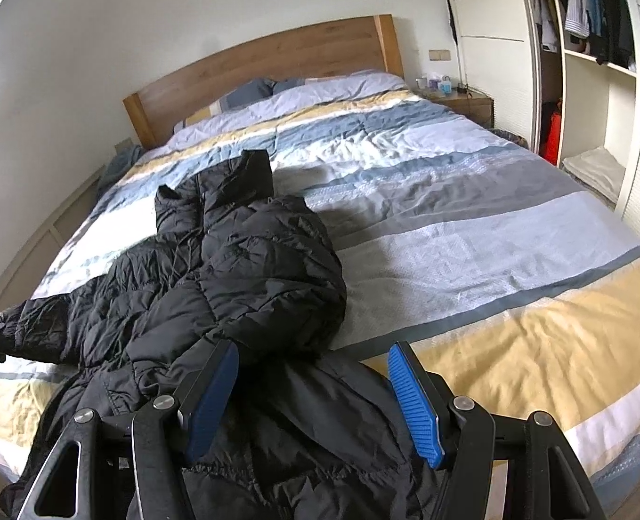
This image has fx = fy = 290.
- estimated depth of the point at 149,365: 25.9 centimeters
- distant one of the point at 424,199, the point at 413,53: The point at 413,53
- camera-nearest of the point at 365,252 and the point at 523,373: The point at 523,373
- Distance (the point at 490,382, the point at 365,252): 25.9 centimeters
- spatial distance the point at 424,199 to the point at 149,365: 50.0 centimeters
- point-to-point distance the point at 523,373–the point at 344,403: 20.3 centimeters
